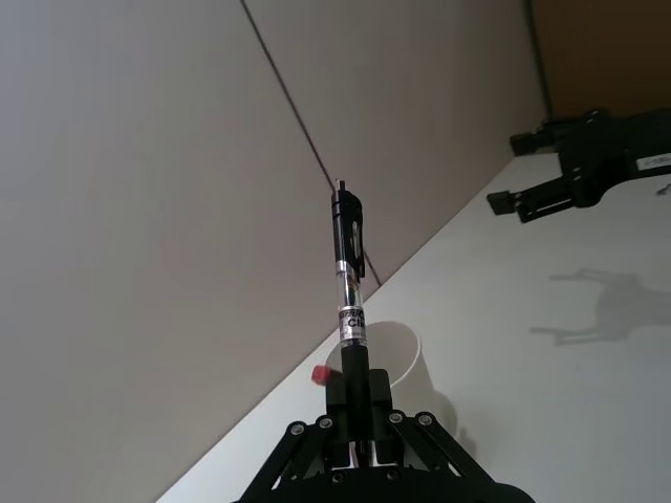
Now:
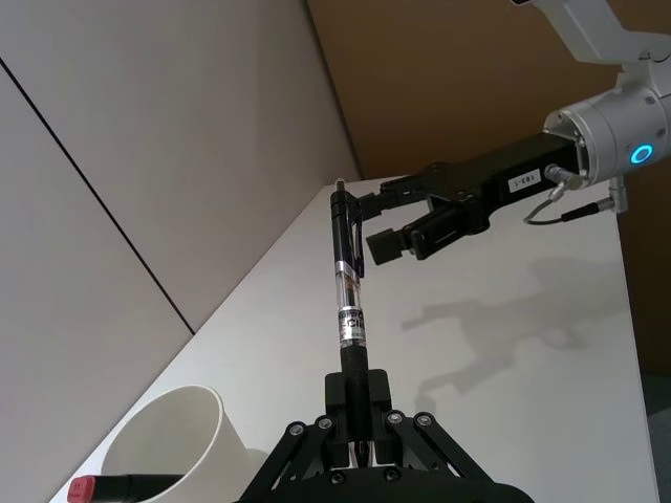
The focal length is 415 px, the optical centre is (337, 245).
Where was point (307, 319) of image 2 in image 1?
[489, 288]
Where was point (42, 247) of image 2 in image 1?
[277, 197]
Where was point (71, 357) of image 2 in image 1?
[289, 287]
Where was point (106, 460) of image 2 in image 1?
[328, 360]
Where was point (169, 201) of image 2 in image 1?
[371, 166]
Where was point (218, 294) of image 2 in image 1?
[403, 254]
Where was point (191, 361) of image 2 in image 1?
[376, 308]
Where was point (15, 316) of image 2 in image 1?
[257, 248]
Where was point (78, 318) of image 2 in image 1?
[296, 256]
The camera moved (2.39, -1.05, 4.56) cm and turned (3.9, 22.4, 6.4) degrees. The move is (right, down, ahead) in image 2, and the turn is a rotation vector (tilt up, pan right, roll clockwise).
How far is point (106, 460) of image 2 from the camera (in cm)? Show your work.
In image 1: (328, 360)
Lens distortion: small
Without the rotation = (328, 360) rotated by (-3.9, -22.4, -6.4) degrees = (170, 413)
Disparity in x = 170 - 106 = 64 px
Pixels from centre = 170 - 337 = -167 px
Depth = (focal length * move right - pixels from centre * move ahead) / disparity = (415 * 2.39 - (-167) * 4.56) / 64 = (991.85 - (-761.52)) / 64 = 1753.37 / 64 = 27.4 cm
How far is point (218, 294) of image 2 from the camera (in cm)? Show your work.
In image 1: (403, 254)
Lens distortion: small
Without the rotation = (403, 254) rotated by (-3.9, -22.4, -6.4) degrees = (241, 285)
Disparity in x = 241 - 218 = 23 px
Pixels from centre = 241 - 337 = -96 px
Depth = (focal length * move right - pixels from centre * move ahead) / disparity = (415 * 2.39 - (-96) * 4.56) / 23 = (991.85 - (-437.76)) / 23 = 1429.61 / 23 = 62.2 cm
